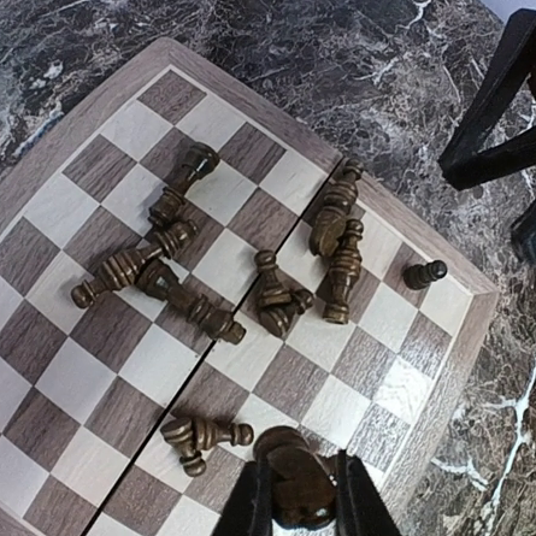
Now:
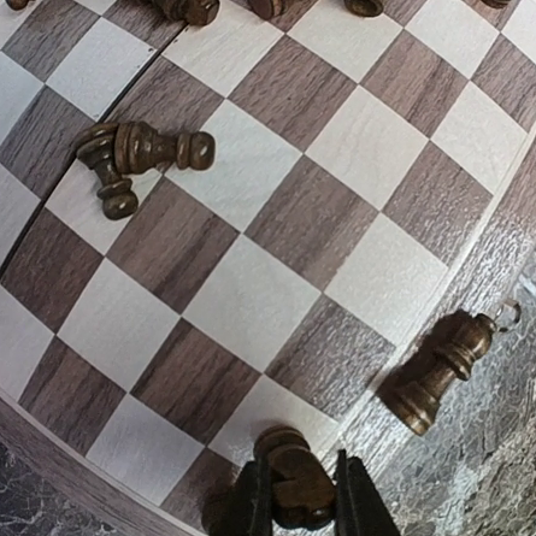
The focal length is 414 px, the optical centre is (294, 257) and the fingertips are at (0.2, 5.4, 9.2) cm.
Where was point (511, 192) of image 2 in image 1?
[421, 419]
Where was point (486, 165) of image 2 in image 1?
[405, 408]
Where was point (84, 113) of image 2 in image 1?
[155, 402]
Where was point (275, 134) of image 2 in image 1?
[283, 413]
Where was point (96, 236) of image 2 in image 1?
[177, 483]
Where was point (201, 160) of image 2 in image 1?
[247, 442]
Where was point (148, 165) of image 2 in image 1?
[215, 446]
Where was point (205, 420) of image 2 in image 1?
out of view
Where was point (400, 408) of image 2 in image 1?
out of view
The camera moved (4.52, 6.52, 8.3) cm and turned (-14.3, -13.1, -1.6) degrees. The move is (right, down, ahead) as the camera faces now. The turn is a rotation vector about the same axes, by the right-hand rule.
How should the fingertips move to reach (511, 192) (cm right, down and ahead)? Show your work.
Same point in image 1: (421, 419)
Lens distortion: too large to triangulate
Estimated depth ≈ 13.1 cm
Right of the camera ≈ 7.7 cm
Down from the camera ≈ -2.3 cm
Offset = (right, down, depth) − fingertips = (7.7, -2.3, 13.1) − (0.2, 5.4, 9.2) = (7.5, -7.7, 3.9) cm
Between the fingers? no
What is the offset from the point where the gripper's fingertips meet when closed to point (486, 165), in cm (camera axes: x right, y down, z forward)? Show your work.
Same point in image 1: (405, 408)
Lens distortion: too large to triangulate
Estimated depth ≈ 13.0 cm
Right of the camera ≈ 6.6 cm
Down from the camera ≈ -3.2 cm
Offset = (right, down, depth) − fingertips = (6.6, -3.2, 13.0) − (0.2, 5.4, 9.2) = (6.4, -8.6, 3.8) cm
Between the fingers? no
